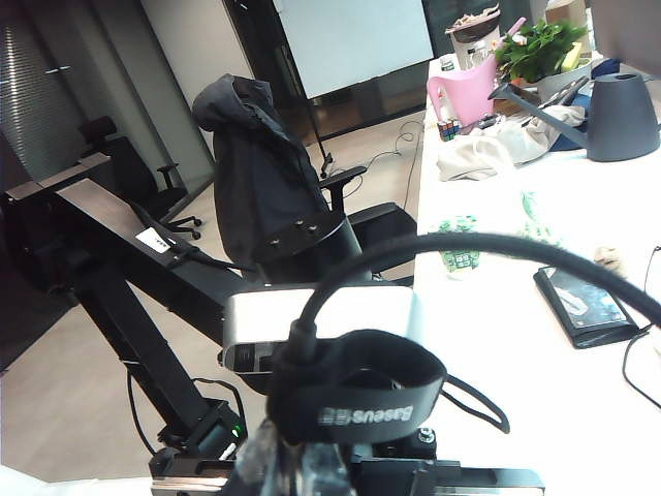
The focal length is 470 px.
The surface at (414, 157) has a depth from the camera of 159.1 in.
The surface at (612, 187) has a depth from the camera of 37.5 in.
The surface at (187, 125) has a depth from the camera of 210.9 in.
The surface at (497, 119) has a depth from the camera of 56.5 in.
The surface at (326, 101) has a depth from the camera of 199.0 in.
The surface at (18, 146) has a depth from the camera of 138.2 in.
